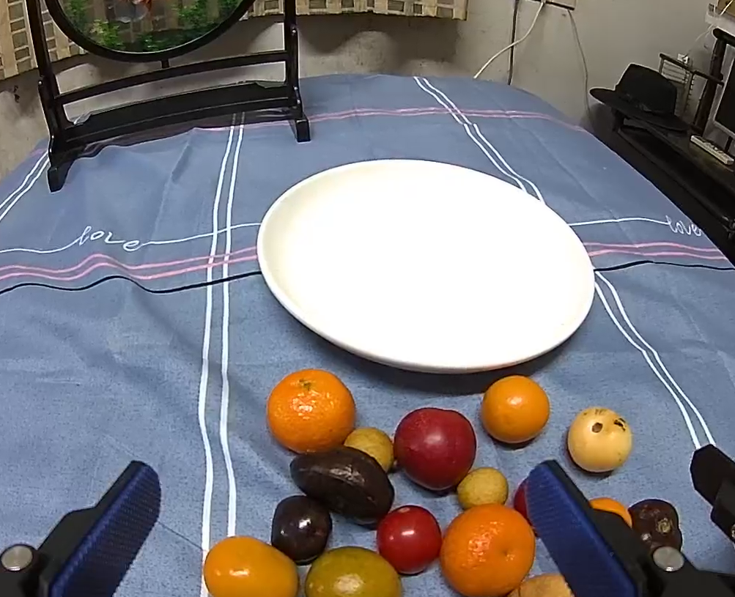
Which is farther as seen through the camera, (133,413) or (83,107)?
(83,107)

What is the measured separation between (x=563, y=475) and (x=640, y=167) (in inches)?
51.13

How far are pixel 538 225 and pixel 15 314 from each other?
1.493 feet

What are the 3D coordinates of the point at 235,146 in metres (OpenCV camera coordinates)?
(-0.163, -0.194, 0.529)

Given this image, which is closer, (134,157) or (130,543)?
(130,543)

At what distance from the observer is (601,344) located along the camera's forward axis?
11.71 inches

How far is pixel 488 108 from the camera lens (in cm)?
62.5

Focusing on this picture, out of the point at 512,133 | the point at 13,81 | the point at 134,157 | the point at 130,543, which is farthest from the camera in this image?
the point at 13,81

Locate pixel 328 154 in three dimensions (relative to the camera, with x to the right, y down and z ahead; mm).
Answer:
(-45, -172, 517)

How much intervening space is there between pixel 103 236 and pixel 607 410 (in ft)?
1.381

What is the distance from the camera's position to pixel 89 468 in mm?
208

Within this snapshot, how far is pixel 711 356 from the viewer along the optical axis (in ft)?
0.943

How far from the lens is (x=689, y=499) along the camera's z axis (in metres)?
0.205

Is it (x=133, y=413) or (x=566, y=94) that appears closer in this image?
(x=133, y=413)

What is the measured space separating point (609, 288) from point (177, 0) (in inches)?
23.05

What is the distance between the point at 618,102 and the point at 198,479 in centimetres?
140.5

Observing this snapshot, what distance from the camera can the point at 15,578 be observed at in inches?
1.92

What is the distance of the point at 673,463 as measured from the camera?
0.737 ft

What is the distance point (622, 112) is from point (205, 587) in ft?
4.591

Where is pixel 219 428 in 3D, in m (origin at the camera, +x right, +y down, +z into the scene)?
(-0.080, 0.069, 0.227)

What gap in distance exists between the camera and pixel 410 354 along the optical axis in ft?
0.925

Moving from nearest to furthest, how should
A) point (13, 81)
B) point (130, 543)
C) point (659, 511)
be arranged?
point (130, 543) → point (659, 511) → point (13, 81)

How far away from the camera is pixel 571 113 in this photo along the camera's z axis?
1.308m
